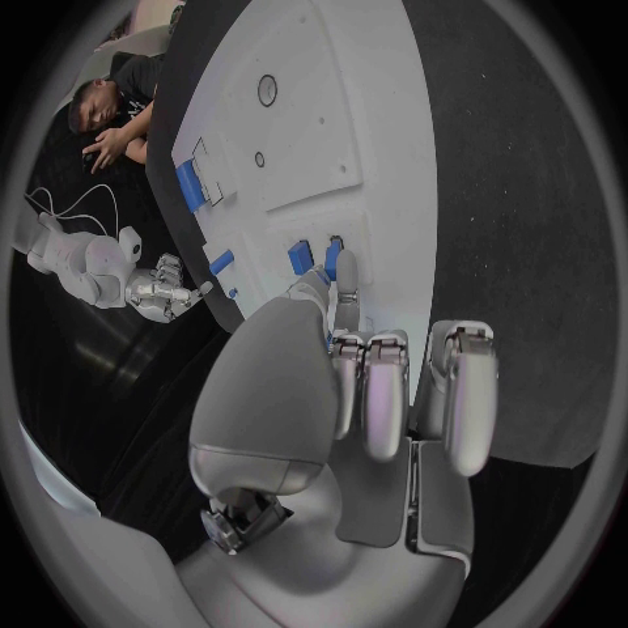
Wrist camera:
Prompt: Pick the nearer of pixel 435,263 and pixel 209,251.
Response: Pixel 435,263.

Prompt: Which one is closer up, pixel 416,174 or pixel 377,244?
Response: That would be pixel 416,174.

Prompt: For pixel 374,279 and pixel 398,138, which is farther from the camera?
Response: The farther one is pixel 374,279.

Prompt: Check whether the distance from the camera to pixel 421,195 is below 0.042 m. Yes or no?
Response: No.

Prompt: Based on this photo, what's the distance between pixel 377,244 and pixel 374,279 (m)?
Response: Around 0.027 m.

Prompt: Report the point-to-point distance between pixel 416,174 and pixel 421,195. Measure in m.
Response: Around 0.012 m, point to point.

